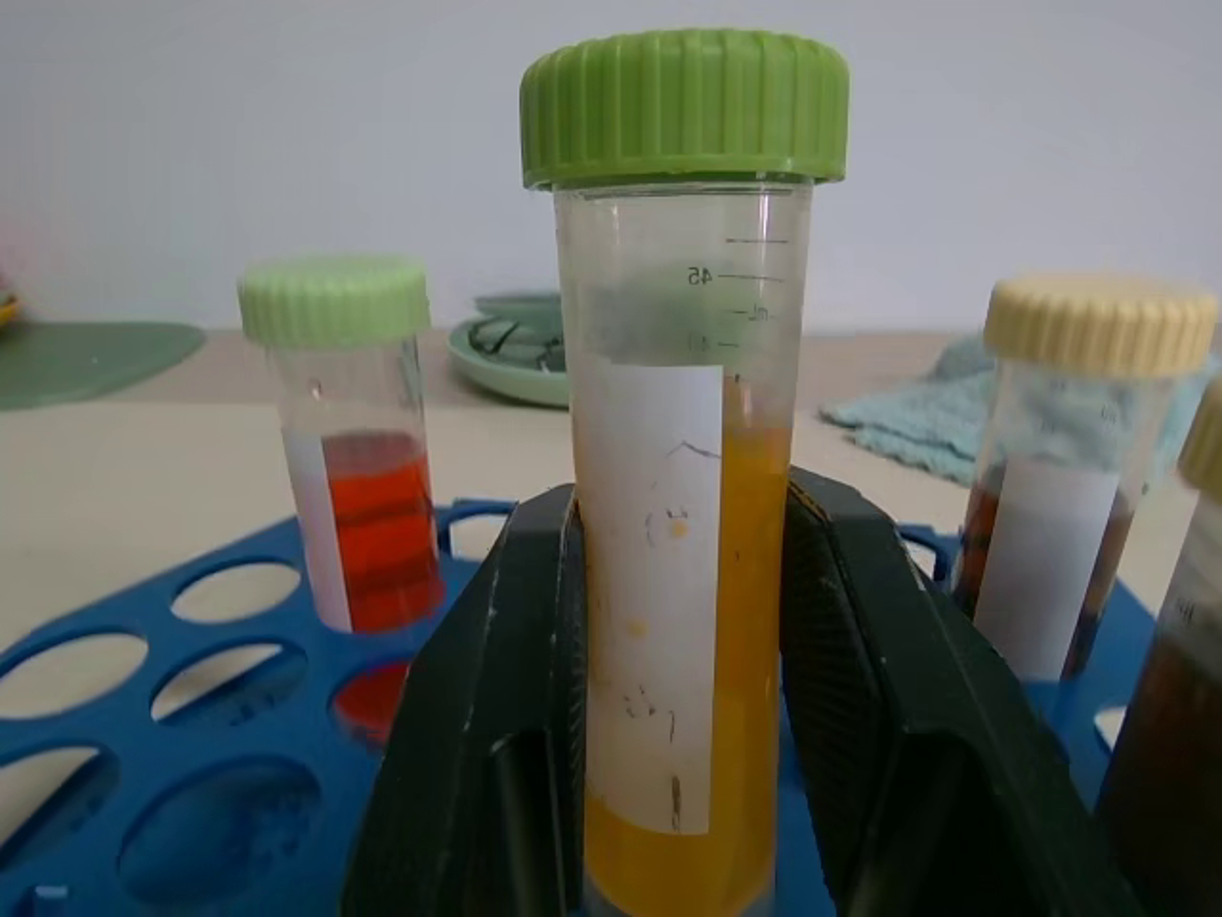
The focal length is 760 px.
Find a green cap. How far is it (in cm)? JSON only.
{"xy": [690, 100], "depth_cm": 6.7}
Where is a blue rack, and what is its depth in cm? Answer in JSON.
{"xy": [260, 772], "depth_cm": 12.5}
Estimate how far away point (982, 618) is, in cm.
14.9
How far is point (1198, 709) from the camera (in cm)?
9.0
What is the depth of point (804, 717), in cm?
7.9
